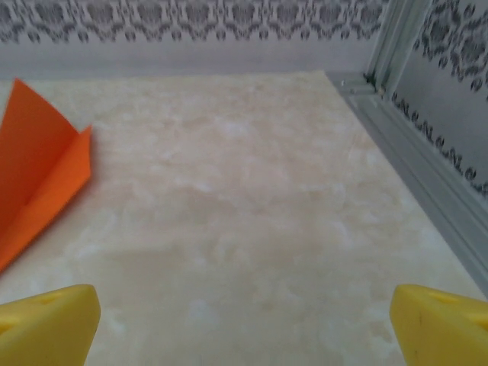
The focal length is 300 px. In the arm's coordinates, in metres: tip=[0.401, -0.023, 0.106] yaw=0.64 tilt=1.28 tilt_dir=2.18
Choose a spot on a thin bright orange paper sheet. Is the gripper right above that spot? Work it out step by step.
Thin bright orange paper sheet: at (44, 154)
Going straight down, the gripper lands: below the picture
Gap right in the picture ≈ -0.165 m
Gap up in the picture ≈ 0.162 m
Picture right, in the arm's axes = (cos(yaw), sin(yaw)) = (cos(0.64), sin(0.64)) = (0.802, 0.597)
Picture up, in the arm's axes = (-sin(yaw), cos(yaw)) = (-0.597, 0.802)
Move = gap right × picture right + gap up × picture up = -0.165 × (0.802, 0.597) + 0.162 × (-0.597, 0.802) = (-0.229, 0.031) m
Goal = tip + move = (0.401, -0.023) + (-0.229, 0.031) = (0.172, 0.008) m
Distance to move = √((-0.229)² + 0.031²) = 0.231 m
Lined up (within 0.02 m)? 0.231 ≥ 0.02, so no
